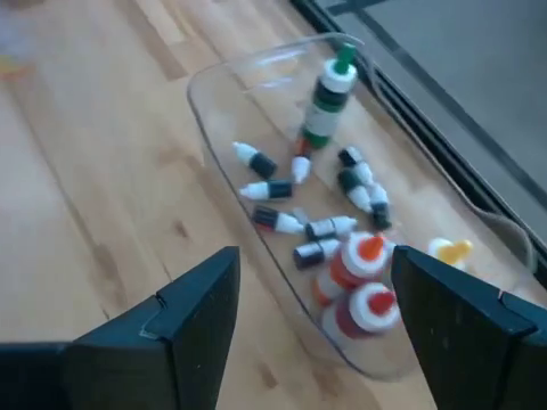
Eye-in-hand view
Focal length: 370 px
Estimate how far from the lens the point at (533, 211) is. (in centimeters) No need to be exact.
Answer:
150cm
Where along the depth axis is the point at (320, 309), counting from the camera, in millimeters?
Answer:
321mm
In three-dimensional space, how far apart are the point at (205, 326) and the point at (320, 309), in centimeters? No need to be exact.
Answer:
26cm
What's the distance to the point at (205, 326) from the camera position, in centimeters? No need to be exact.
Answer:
7cm
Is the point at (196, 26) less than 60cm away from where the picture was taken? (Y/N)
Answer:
Y
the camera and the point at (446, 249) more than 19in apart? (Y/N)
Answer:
N
